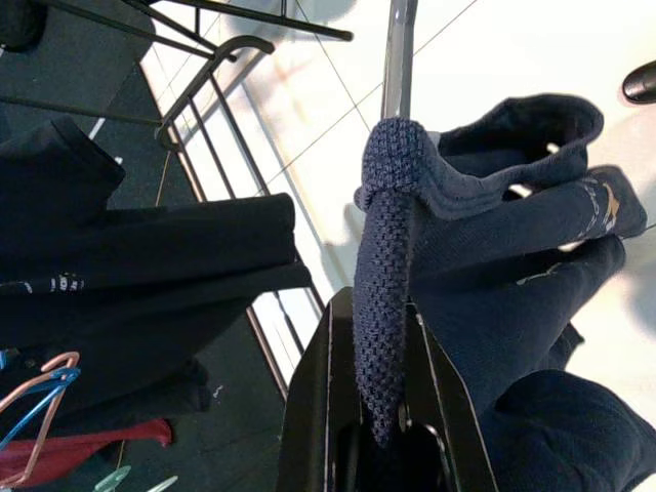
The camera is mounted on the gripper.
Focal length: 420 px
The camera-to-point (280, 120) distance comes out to 111 centimetres.
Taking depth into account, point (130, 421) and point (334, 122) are 74 centimetres apart.
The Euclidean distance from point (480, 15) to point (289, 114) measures 50 centimetres.
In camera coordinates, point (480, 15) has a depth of 78 centimetres.
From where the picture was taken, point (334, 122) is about 100 centimetres away.
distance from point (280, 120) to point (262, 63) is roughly 17 centimetres
